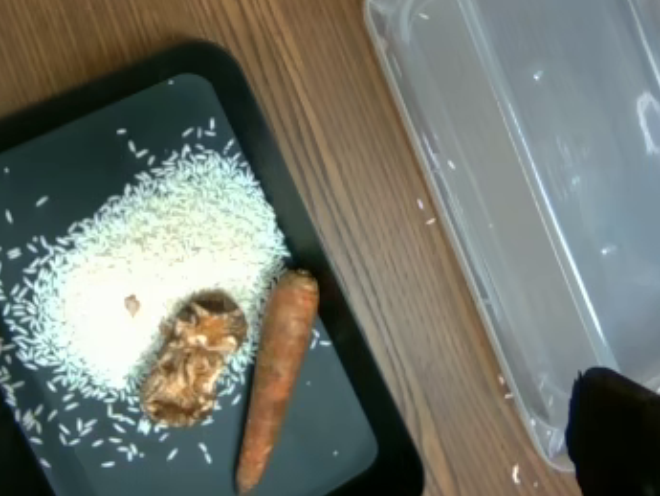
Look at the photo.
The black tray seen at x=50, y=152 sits 10 in from the gripper's fingertips.
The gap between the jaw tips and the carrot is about 9 in.
